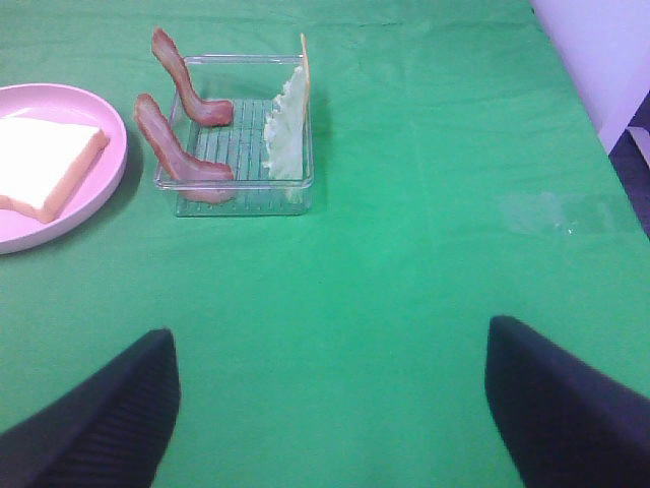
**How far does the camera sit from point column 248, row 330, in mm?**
388 mm

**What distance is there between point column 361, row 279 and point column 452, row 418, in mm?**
126 mm

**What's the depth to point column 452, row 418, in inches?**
13.9 in

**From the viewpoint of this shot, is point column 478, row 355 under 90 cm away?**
yes

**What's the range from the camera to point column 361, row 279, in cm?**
42.1 cm

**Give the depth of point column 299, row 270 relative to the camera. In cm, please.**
42.5 cm

